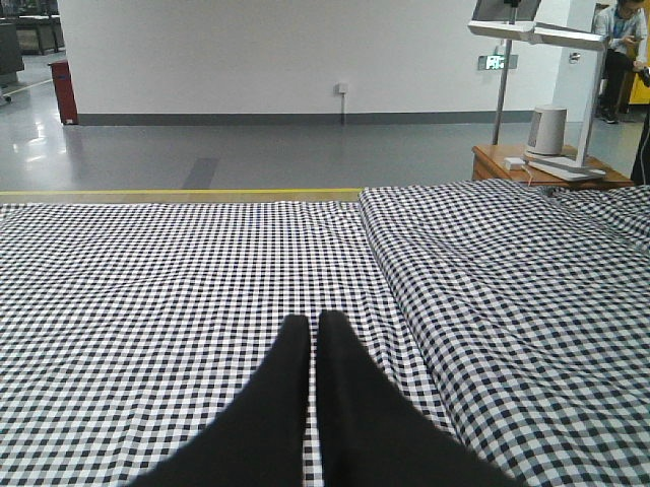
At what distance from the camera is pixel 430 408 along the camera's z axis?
0.719 meters

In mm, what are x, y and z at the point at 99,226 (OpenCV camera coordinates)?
(-560, 10, 1324)

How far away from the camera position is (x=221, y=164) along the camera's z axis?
3677 mm

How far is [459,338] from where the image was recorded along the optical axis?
752 millimetres

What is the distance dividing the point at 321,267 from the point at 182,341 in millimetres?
362

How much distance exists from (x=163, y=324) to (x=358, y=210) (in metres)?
0.670

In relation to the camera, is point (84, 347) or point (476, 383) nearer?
point (476, 383)

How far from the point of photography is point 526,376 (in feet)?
2.171

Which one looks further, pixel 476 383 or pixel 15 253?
pixel 15 253

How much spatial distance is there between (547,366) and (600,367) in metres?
0.067

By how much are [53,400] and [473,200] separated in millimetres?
986

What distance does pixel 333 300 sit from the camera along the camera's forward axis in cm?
98.3

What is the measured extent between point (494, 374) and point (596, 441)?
139 millimetres

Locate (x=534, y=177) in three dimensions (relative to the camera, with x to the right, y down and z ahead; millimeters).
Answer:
(740, -154, 1694)

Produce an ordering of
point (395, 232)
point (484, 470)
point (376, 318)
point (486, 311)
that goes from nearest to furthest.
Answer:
point (484, 470) < point (486, 311) < point (376, 318) < point (395, 232)

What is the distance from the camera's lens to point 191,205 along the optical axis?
1483 millimetres

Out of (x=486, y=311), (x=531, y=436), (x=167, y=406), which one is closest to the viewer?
(x=531, y=436)

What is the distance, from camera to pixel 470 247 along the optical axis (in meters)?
1.065

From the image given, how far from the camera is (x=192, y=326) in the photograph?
35.28 inches

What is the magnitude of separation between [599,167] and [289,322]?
1.909 m

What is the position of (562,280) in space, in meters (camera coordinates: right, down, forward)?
(0.434, 0.101, 0.885)

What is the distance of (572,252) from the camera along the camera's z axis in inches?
38.48

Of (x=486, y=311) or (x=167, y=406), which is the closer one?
(x=167, y=406)
